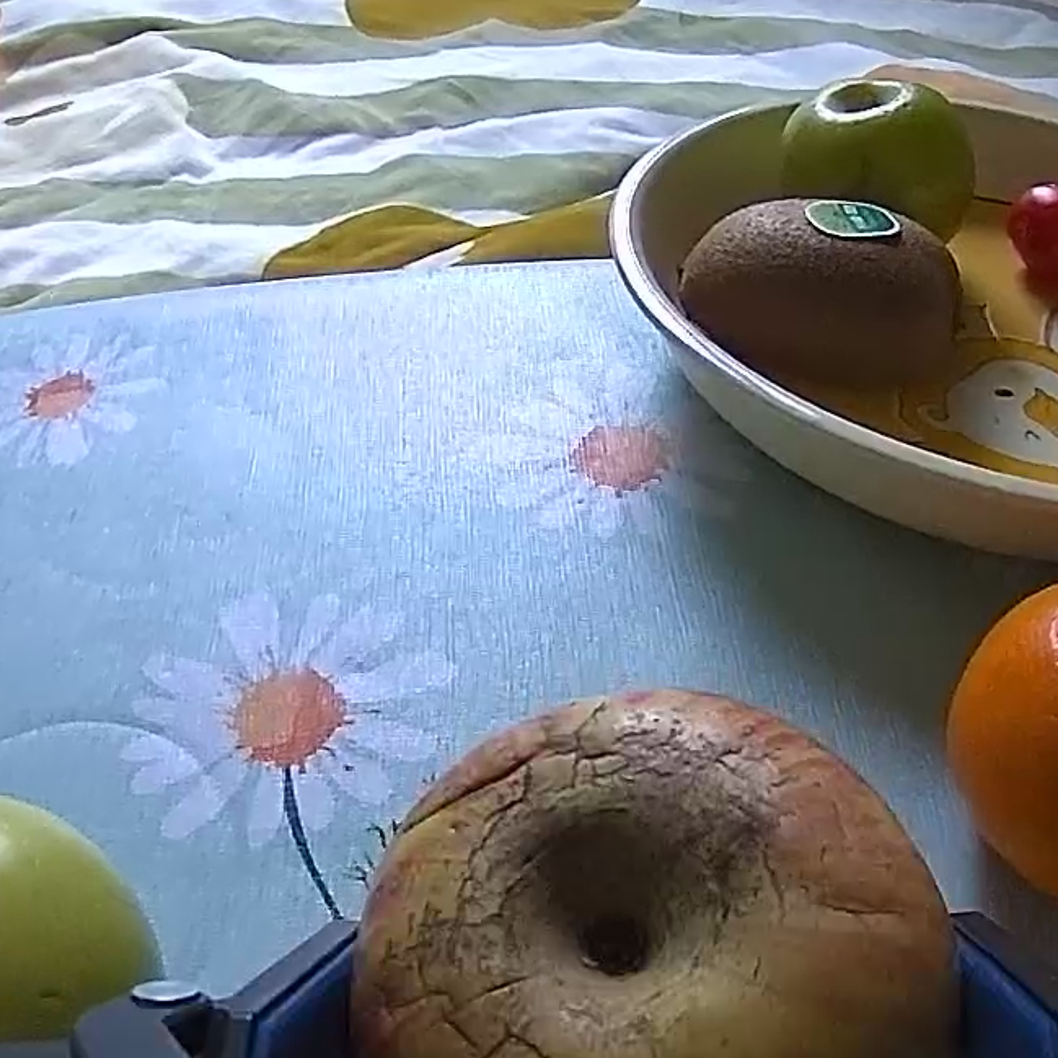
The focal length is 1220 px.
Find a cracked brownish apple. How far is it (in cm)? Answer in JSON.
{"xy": [654, 974], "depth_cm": 11.6}
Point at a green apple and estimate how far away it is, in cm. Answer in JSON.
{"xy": [889, 142], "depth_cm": 28.2}
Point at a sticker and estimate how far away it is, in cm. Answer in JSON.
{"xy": [853, 224], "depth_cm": 25.9}
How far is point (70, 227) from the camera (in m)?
0.709
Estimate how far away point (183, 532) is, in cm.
24.6
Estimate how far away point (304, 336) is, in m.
0.296
